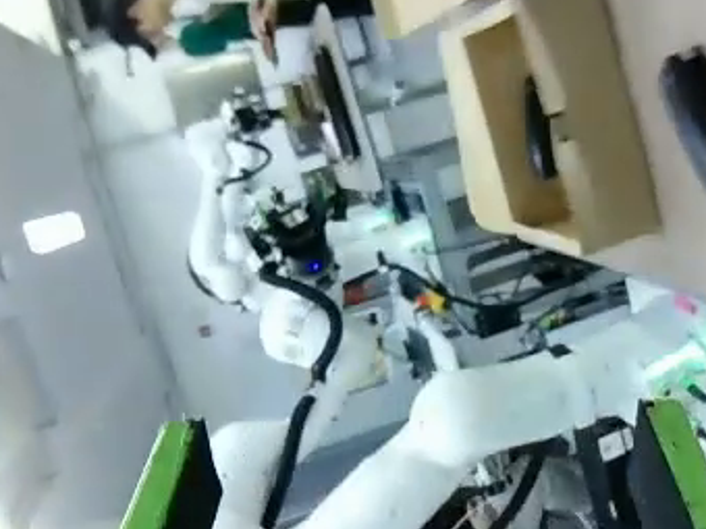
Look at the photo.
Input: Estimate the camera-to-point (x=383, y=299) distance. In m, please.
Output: 3.29 m.
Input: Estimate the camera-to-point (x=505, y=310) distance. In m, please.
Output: 2.41 m.
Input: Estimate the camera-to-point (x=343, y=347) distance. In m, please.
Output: 1.11 m.
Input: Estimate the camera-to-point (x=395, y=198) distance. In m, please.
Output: 2.73 m.
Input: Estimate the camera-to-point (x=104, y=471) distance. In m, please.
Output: 3.81 m.
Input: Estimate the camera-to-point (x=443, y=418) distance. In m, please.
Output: 0.86 m.
